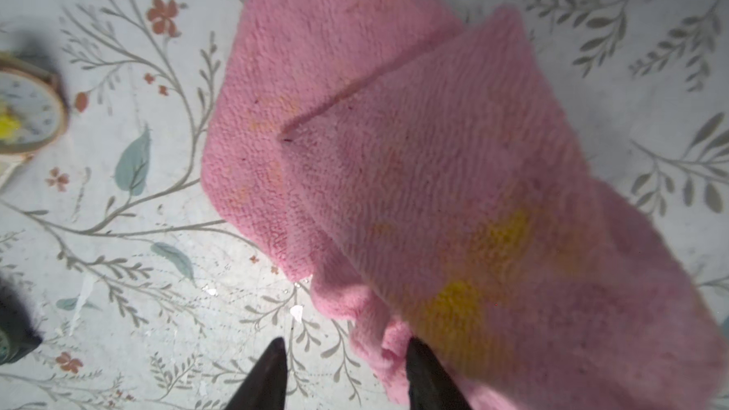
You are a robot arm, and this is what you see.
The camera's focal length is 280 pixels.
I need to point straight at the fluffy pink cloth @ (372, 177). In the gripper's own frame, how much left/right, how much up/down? Move the gripper 0.6 centimeters right and 5.5 centimeters up.
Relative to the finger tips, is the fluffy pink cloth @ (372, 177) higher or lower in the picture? The fluffy pink cloth @ (372, 177) is higher in the picture.
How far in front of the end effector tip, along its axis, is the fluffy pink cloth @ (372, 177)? Looks like 1.6 centimeters.
